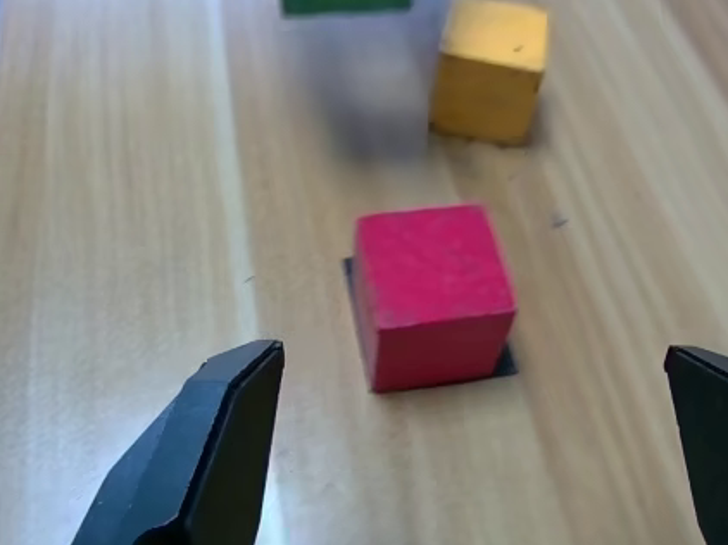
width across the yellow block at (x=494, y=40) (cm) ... 3.8
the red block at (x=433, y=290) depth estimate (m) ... 0.190
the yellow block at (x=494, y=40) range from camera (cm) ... 25.5
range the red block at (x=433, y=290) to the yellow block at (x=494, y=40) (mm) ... 120
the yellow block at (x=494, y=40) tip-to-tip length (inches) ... 2.1
